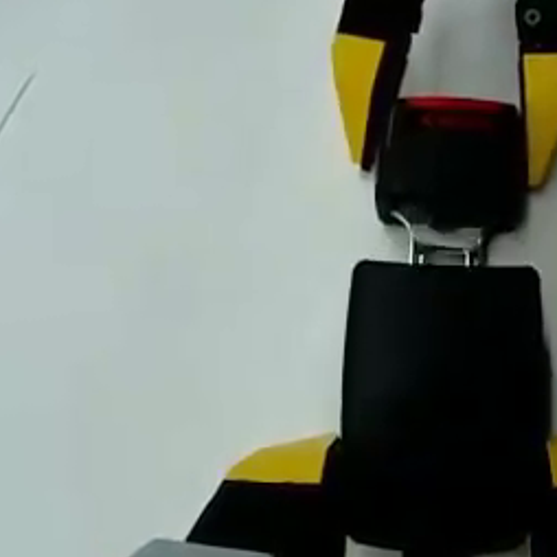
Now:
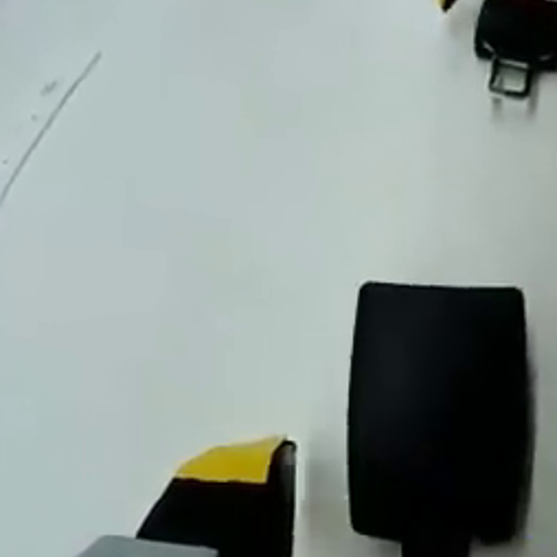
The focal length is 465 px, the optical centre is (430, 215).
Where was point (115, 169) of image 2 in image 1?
[60, 192]
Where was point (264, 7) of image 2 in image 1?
[196, 3]
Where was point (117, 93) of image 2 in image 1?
[55, 112]
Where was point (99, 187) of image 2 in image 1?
[47, 213]
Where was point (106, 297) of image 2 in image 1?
[67, 328]
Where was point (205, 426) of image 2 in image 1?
[188, 452]
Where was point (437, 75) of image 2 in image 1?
hidden
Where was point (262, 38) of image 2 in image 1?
[196, 34]
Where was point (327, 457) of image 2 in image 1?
hidden
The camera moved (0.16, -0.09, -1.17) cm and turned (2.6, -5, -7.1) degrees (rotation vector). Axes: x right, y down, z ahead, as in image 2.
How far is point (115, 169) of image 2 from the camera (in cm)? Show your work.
Same point in image 1: (60, 192)
Lens distortion: too large to triangulate
Depth ≈ 21.5 cm
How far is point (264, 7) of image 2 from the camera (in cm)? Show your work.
Same point in image 1: (196, 3)
Lens distortion: too large to triangulate
Depth ≈ 31.0 cm
